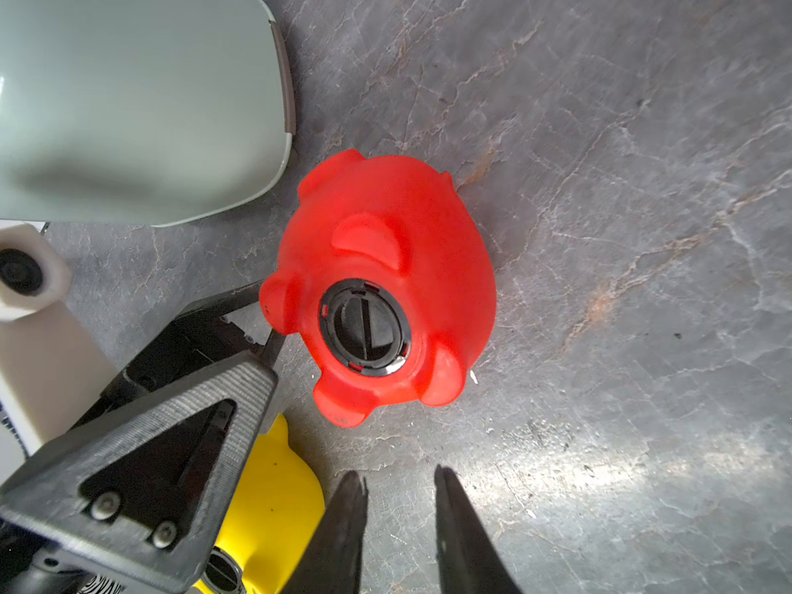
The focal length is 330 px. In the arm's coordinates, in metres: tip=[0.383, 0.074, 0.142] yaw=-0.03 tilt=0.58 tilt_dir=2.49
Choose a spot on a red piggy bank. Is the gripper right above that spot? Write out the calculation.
Red piggy bank: pixel (383, 287)
Spot straight below the gripper: (497, 354)
Error right in the picture ~ -0.025 m
Error up in the picture ~ 0.048 m
Picture right, in the arm's axes = (cos(yaw), sin(yaw)) = (cos(-0.03), sin(-0.03)) = (1.000, -0.030)
Picture up, in the arm's axes = (-sin(yaw), cos(yaw)) = (0.030, 1.000)
Move = error right * picture right + error up * picture up = -0.025 * (1.000, -0.030) + 0.048 * (0.030, 1.000) = (-0.024, 0.049) m
Target = tip + move = (0.383, 0.074) + (-0.024, 0.049) = (0.359, 0.123) m
Distance to move = sqrt((-0.024)**2 + 0.049**2) = 0.055 m
Lined up (within 0.02 m)? 0.055 >= 0.02, so no
